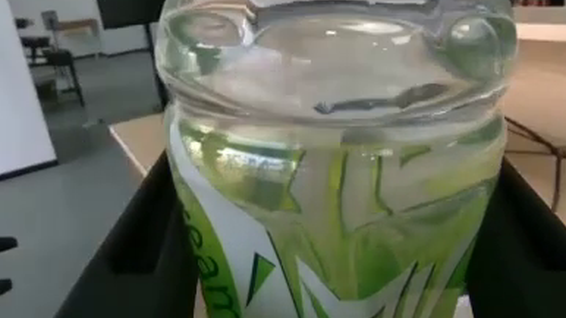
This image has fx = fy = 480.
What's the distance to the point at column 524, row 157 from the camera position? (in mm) 646 millimetres
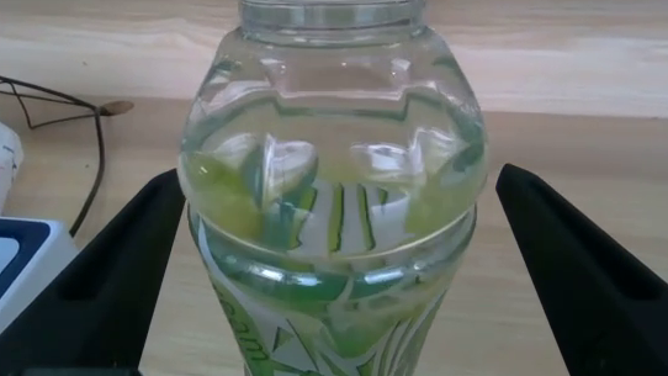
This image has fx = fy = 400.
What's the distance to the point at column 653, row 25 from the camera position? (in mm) 401 millimetres
